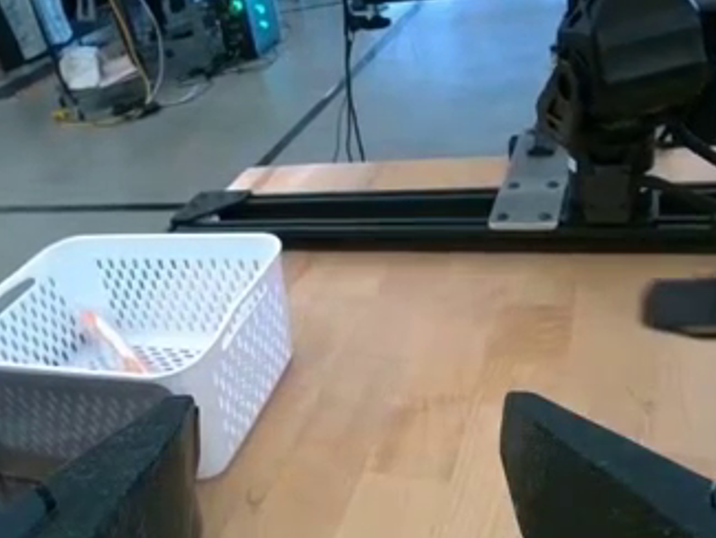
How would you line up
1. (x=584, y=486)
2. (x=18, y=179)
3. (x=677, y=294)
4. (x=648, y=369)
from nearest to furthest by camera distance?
(x=584, y=486)
(x=677, y=294)
(x=648, y=369)
(x=18, y=179)

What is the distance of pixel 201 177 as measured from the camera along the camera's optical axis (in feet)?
10.376

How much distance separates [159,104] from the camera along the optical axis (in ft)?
14.106

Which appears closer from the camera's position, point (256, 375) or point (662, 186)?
point (256, 375)

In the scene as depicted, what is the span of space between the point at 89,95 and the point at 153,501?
4900mm

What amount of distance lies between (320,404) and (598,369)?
164 mm

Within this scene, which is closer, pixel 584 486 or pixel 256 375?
pixel 584 486

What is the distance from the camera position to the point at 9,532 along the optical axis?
61 millimetres

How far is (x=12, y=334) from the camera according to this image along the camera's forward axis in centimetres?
46.2

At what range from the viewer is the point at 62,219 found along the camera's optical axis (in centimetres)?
306.0

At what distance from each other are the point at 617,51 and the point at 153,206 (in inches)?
108.22

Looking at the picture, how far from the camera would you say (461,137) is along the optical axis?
2987 mm

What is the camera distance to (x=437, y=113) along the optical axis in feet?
10.815

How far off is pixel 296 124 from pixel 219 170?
0.510 m

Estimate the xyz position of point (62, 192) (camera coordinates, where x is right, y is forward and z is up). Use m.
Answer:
(-1.436, 3.335, 0.370)

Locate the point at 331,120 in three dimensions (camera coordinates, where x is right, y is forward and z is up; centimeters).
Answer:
(-14.1, 349.0, 71.7)

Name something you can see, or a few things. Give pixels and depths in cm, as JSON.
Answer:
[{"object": "white basket", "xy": [128, 331], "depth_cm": 53.1}]

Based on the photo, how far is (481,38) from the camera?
4153 millimetres
